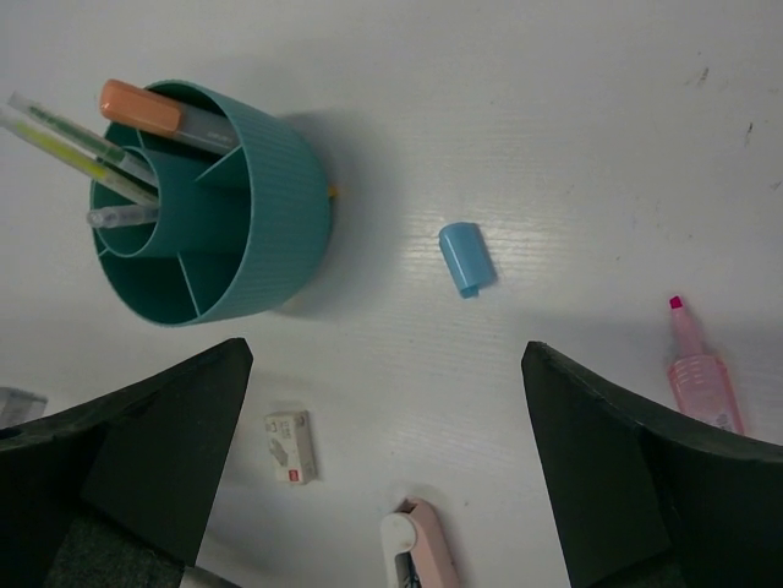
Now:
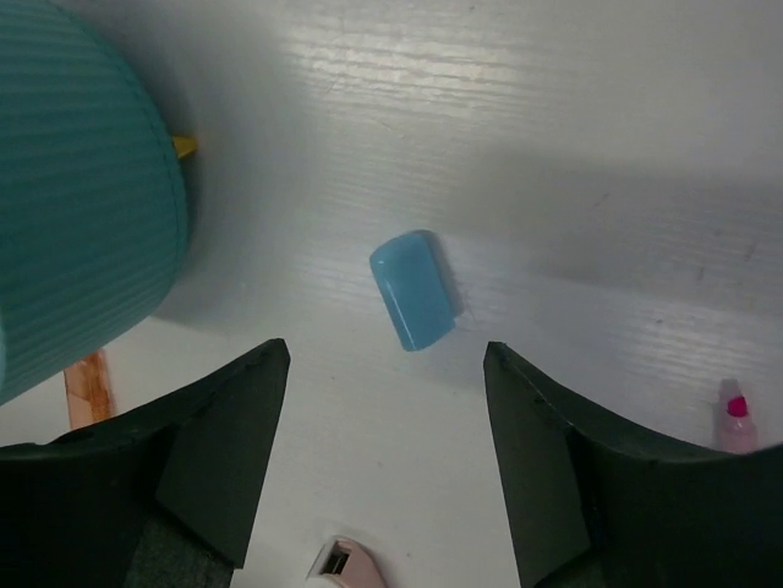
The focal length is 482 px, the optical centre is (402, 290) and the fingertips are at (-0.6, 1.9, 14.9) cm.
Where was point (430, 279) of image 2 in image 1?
[474, 246]
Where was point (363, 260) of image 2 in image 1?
[434, 248]
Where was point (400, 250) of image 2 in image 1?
[456, 228]
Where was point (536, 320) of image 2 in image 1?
[543, 275]
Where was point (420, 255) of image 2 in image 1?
[468, 231]
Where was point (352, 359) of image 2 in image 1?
[425, 322]
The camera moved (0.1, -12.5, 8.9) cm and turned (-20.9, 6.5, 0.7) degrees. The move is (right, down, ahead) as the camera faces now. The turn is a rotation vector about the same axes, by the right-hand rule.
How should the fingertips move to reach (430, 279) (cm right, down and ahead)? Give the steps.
Match in image 1: (474, 246)
Lens distortion: small
Corrected for the turn = (474, 246) rotated by (20.9, -6.5, -0.7) degrees = (421, 54)
Disparity in y = 54 - 279 = -225 px
Pixels from centre = 54 - 290 = -236 px
Depth = (focal length * move down - pixels from centre * move ahead) / disparity = (482 * (-12.5) - (-236) * 8.9) / (-225) = (-6025 - (-2100.4)) / (-225) = -3924.6 / (-225) = 17.4 cm
Right of the camera = (x - centre x) * depth / focal length = (430 - 402) * 17.4 / 482 = 1.0 cm
Down from the camera = (y - centre y) * depth / focal length = (279 - 290) * 17.4 / 482 = -0.4 cm
From the fingertips = (right, down, depth) - fingertips = (1.0, -0.4, 17.4) - (-0.6, 1.9, 14.9) = (1.6, -2.3, 2.5) cm
Between the fingers? no
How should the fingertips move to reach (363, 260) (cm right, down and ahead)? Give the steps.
Match in image 1: (434, 248)
Lens distortion: small
Corrected for the turn = (434, 248) rotated by (20.9, -6.5, -0.7) degrees = (377, 56)
Disparity in y = 56 - 260 = -204 px
Pixels from centre = 56 - 290 = -234 px
Depth = (focal length * move down - pixels from centre * move ahead) / disparity = (482 * (-12.5) - (-234) * 8.9) / (-204) = (-6025 - (-2082.6)) / (-204) = -3942.4 / (-204) = 19.3 cm
Right of the camera = (x - centre x) * depth / focal length = (363 - 402) * 19.3 / 482 = -1.6 cm
Down from the camera = (y - centre y) * depth / focal length = (260 - 290) * 19.3 / 482 = -1.2 cm
From the fingertips = (right, down, depth) - fingertips = (-1.6, -1.2, 19.3) - (-0.6, 1.9, 14.9) = (-1.0, -3.1, 4.4) cm
Between the fingers? no
